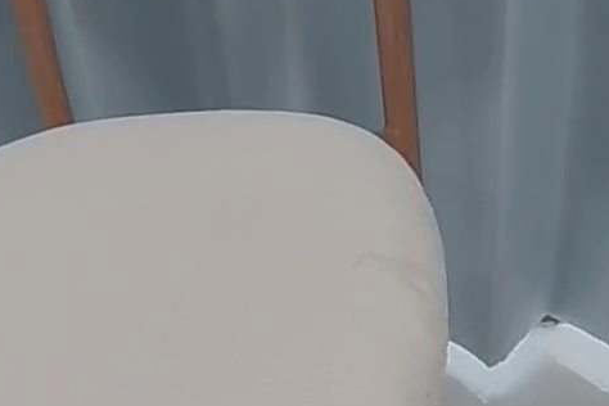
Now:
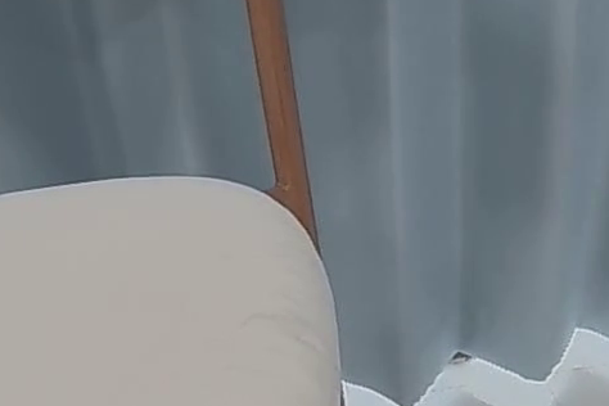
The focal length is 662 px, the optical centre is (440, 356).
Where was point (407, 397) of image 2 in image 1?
[493, 355]
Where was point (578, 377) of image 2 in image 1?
out of view
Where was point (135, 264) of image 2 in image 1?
[243, 195]
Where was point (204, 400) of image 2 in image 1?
[312, 337]
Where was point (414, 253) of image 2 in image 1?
[515, 211]
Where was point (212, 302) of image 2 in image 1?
[322, 239]
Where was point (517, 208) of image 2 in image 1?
out of view
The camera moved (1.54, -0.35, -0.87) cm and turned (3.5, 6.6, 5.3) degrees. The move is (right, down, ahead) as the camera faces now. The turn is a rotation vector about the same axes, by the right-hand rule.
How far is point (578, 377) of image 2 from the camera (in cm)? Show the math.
In image 1: out of view, so can't triangulate
Estimated depth ~ 98.4 cm
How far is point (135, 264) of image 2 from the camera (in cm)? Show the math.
In image 1: (243, 195)
Lens distortion: too large to triangulate
Estimated depth ~ 34.8 cm
